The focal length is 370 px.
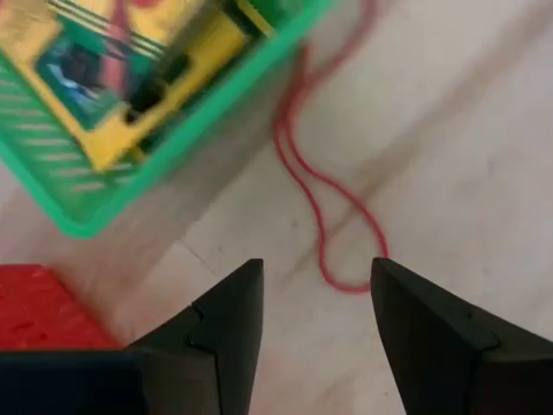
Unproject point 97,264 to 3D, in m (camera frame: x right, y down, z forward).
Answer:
(-0.084, 0.027, 0.175)

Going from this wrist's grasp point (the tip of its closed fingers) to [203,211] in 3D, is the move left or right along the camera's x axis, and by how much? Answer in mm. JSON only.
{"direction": "left", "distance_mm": 44}

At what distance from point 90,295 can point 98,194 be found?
0.07 metres

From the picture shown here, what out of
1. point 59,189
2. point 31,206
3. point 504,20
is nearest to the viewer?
point 59,189

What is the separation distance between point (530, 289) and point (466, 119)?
2.96 inches

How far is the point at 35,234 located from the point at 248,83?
5.44 inches

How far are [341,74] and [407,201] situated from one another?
2.35 inches

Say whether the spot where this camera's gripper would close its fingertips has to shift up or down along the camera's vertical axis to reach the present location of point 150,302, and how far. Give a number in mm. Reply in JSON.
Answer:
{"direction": "down", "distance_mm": 25}

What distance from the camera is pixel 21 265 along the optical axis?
164 millimetres

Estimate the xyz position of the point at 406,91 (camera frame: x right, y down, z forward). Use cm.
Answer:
(5.3, -4.8, 15.2)

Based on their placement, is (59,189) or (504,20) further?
(504,20)

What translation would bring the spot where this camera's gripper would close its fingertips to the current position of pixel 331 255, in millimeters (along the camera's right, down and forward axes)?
(12, 2, 52)

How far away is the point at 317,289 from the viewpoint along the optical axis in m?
0.16

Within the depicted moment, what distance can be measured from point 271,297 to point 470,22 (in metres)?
0.14

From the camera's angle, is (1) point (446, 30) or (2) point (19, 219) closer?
(1) point (446, 30)

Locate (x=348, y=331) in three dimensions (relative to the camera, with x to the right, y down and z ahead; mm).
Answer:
(32, 54, 162)

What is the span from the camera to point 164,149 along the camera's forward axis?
110 millimetres

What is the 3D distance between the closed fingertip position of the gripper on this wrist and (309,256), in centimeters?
5.3

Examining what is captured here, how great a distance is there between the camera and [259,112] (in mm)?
160

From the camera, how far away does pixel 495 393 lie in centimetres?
5.3

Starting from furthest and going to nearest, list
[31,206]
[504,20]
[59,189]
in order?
[31,206] > [504,20] > [59,189]

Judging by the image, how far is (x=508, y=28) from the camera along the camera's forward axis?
0.476 feet

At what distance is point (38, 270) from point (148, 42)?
0.12 m

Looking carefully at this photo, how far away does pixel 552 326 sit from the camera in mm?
151

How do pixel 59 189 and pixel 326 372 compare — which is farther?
pixel 326 372

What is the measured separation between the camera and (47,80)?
0.13 metres

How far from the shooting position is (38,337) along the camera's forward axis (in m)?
0.14
